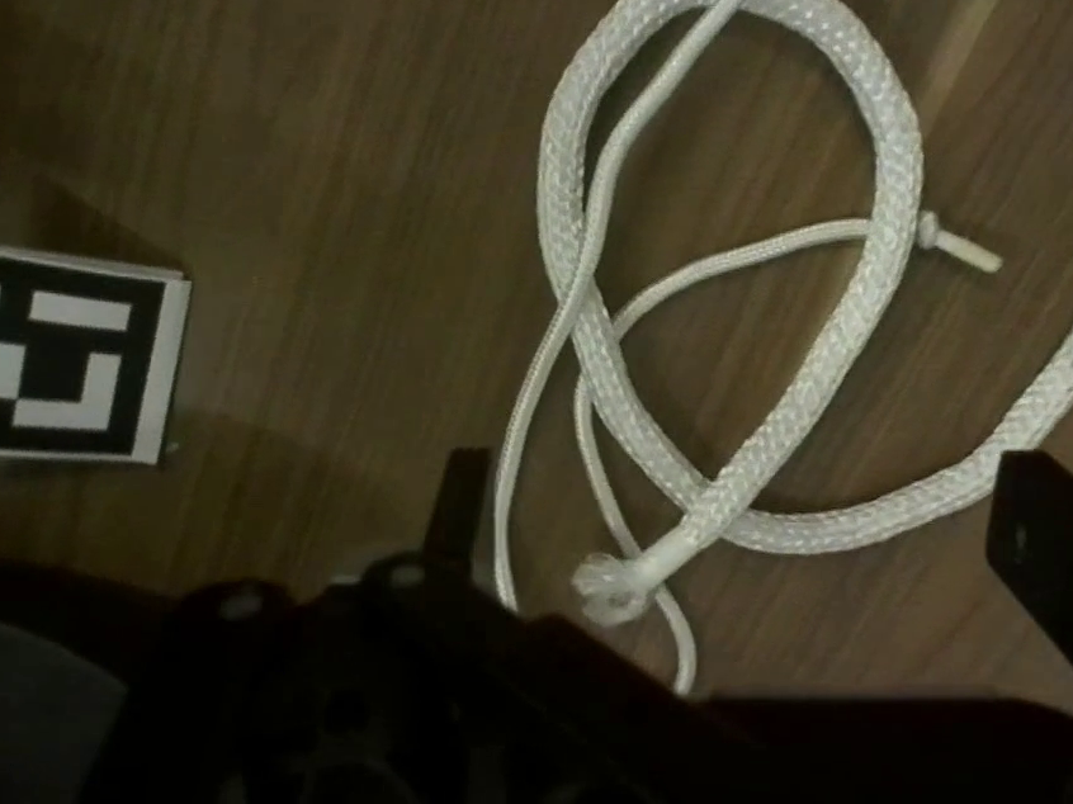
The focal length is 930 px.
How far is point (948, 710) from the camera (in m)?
0.09
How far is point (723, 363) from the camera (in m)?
0.31
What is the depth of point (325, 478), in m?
0.32
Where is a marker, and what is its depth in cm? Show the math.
Location: (38, 349)
Edges: (29, 456), (56, 255)
Apparent size = sqrt((56 - 29)^2 + (456 - 255)^2) = 203 px
Real size: about 6.5 cm
Distance = focal length * real size / apparent size = 930 * 6.5 / 203 = 29.8 cm
